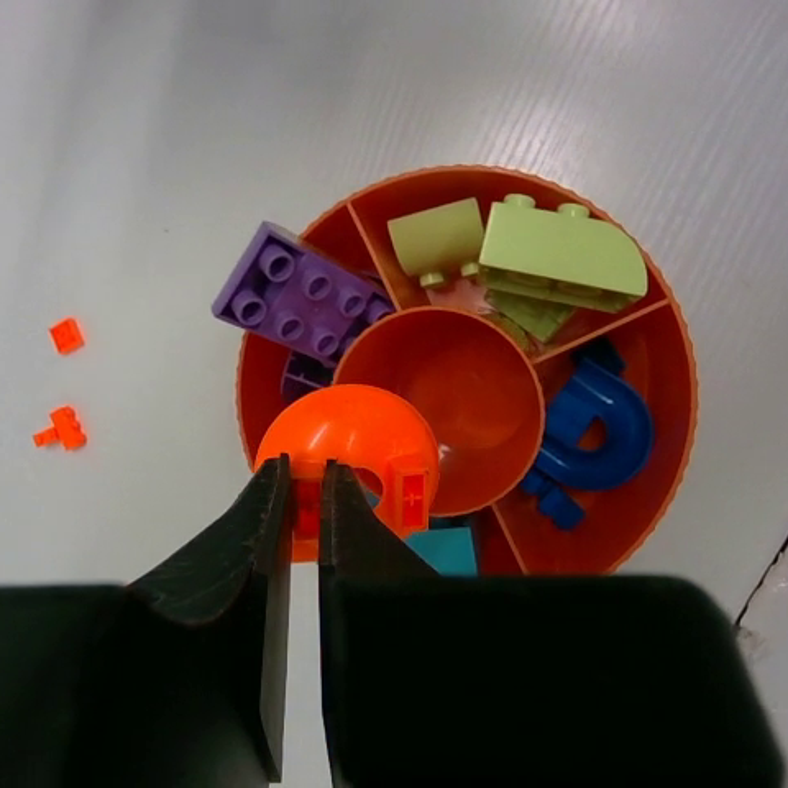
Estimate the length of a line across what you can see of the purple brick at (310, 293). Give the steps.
Physical size ~ 3.0 cm
Edges: (280, 342), (330, 261)
Size in pixels = sqrt((330 - 280)**2 + (342 - 261)**2) = 95 px
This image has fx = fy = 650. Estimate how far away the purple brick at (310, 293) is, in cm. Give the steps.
Depth = focal length * physical size / size in pixels = 650 * 3.0 / 95 = 20.5 cm
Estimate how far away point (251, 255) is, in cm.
19.1
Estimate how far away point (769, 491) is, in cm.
26.2
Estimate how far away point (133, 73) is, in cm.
33.1
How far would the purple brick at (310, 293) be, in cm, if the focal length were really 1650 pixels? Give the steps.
Depth = focal length * physical size / size in pixels = 1650 * 3.0 / 95 = 52.1 cm
